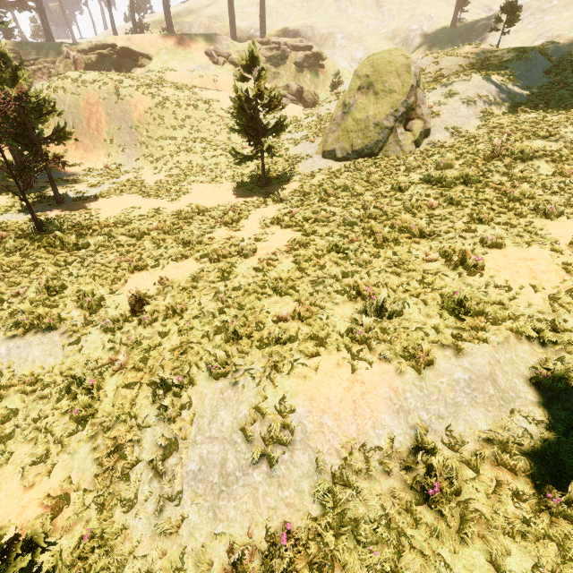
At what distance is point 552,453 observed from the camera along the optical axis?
12.0 feet

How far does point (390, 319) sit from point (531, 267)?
332 centimetres

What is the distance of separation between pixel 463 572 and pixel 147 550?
3.85m

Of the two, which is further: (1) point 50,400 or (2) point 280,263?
(2) point 280,263

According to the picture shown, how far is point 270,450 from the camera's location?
4.16m

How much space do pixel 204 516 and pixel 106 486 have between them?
5.81ft

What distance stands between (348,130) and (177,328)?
44.6 feet

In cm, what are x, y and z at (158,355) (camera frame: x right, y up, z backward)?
(-276, -150, -620)

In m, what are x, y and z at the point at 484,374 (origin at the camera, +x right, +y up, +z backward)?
(2.95, -1.31, -4.27)

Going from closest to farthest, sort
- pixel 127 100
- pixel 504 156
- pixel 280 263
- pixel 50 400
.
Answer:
1. pixel 50 400
2. pixel 280 263
3. pixel 504 156
4. pixel 127 100

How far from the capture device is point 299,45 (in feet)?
115

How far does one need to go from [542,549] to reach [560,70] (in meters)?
25.4

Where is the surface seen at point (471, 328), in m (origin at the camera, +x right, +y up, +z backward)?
(3.13, -0.71, -4.86)

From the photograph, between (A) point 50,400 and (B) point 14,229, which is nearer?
(A) point 50,400

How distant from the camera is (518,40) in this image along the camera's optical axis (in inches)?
1203

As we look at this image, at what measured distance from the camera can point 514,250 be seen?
6.64 m

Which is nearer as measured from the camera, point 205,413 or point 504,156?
point 205,413

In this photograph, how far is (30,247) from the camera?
1015 centimetres

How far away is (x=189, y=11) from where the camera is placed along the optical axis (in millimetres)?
59375

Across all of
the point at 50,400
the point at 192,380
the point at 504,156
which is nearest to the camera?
the point at 192,380

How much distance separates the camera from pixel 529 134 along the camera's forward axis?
11.3 meters

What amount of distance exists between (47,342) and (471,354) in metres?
9.16

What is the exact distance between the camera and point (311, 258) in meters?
7.97
